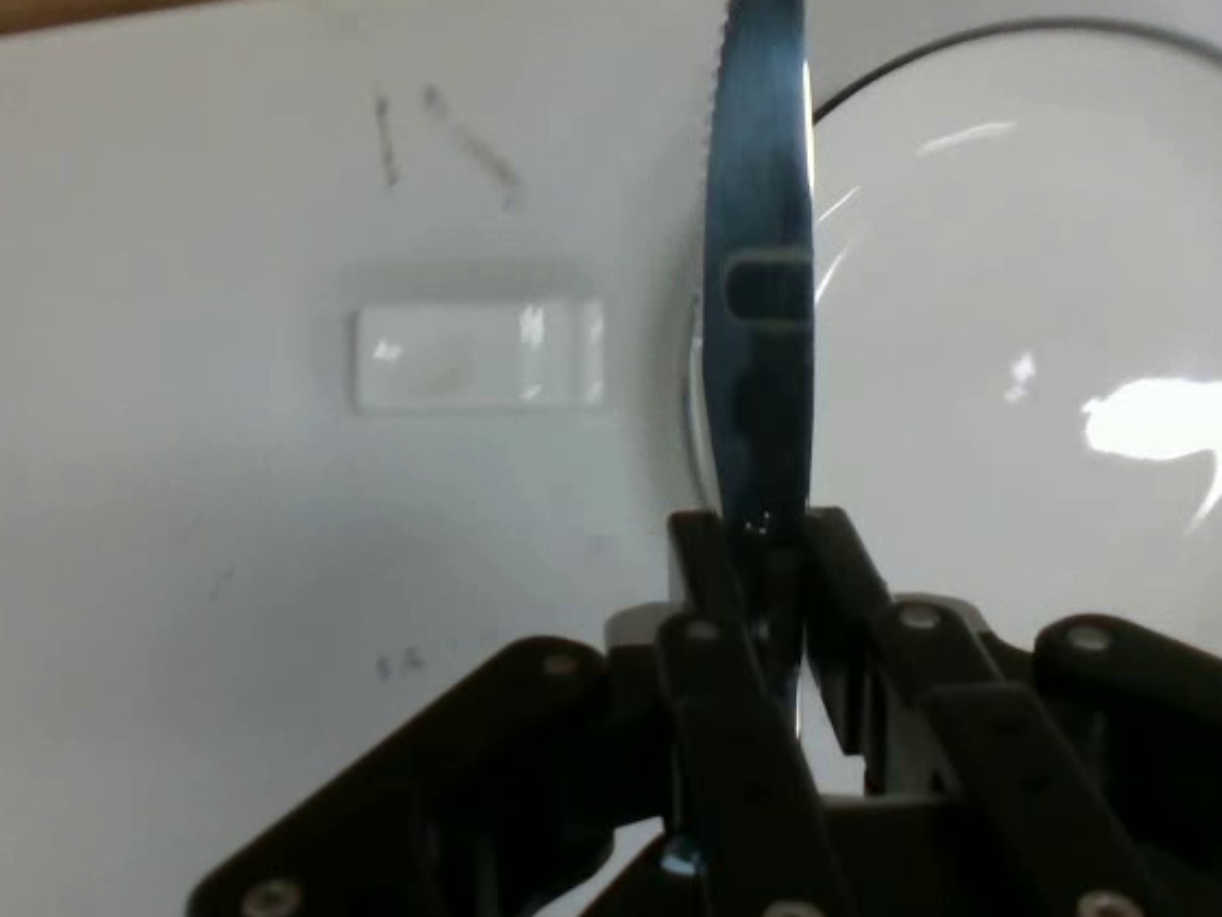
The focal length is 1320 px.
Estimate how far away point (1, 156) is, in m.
0.420
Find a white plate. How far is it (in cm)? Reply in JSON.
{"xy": [1031, 322], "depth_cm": 37.2}
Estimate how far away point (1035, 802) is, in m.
0.105
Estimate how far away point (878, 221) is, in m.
0.369
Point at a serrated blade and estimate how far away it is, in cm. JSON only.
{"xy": [762, 232], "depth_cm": 18.0}
